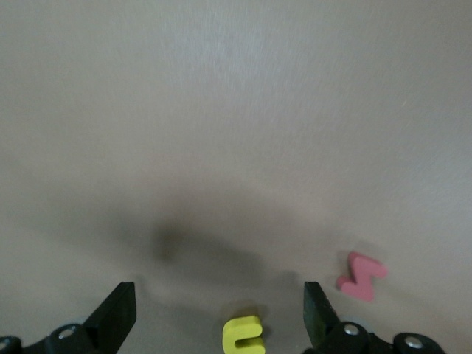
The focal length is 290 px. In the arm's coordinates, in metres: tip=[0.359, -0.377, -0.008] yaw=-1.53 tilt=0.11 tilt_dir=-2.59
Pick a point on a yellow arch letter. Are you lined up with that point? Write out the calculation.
Yellow arch letter: at (243, 336)
Where the gripper would land: (220, 288)
Error right in the picture ≈ 0.013 m
Error up in the picture ≈ -0.026 m
Picture right, in the arm's axes = (cos(yaw), sin(yaw)) = (cos(-1.53), sin(-1.53)) = (0.041, -0.999)
Picture up, in the arm's axes = (-sin(yaw), cos(yaw)) = (0.999, 0.041)
Move = error right × picture right + error up × picture up = 0.013 × (0.041, -0.999) + (-0.026) × (0.999, 0.041) = (-0.025, -0.014) m
New position = tip + move = (0.359, -0.377) + (-0.025, -0.014) = (0.334, -0.391) m
Distance to move = √((-0.025)² + (-0.014)²) = 0.029 m
Lined up (within 0.02 m)? 0.029 ≥ 0.02, so no
